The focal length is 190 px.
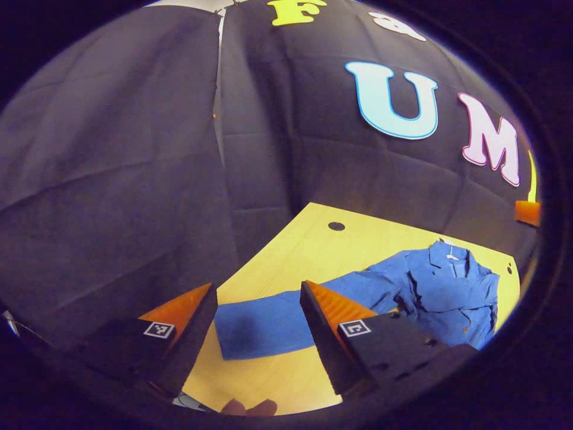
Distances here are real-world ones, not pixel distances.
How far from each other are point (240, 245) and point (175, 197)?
439 mm

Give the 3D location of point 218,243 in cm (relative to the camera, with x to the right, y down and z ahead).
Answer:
(-28.6, 13.8, 76.7)

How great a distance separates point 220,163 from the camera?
0.702 metres

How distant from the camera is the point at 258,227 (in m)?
0.862

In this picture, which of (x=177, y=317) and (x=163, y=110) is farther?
(x=163, y=110)

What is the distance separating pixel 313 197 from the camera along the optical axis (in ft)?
2.419

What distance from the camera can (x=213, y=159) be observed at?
0.670 meters

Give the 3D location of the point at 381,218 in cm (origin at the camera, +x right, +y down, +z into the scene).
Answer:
(36.2, 1.4, 66.5)

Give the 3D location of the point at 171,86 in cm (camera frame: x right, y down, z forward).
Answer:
(-37.2, -52.3, 43.3)

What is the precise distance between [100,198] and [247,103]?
0.622 meters

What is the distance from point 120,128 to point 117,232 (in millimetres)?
369

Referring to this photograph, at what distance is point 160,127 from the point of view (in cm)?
46.4

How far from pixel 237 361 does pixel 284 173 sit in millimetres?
680

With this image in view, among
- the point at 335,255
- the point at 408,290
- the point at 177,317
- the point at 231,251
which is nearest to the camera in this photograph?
the point at 177,317

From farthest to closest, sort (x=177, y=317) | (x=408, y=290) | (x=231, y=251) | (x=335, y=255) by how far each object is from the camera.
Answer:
1. (x=231, y=251)
2. (x=335, y=255)
3. (x=408, y=290)
4. (x=177, y=317)

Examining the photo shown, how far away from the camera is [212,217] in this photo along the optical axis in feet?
2.347

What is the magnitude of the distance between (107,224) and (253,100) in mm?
690

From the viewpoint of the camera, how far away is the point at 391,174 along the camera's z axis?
0.568 meters

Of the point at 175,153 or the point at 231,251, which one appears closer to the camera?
the point at 175,153

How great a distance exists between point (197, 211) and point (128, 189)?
28.0 cm

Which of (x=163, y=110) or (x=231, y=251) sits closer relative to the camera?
(x=163, y=110)

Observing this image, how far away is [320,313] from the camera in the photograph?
3.85 inches

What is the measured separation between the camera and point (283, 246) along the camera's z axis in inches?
18.19
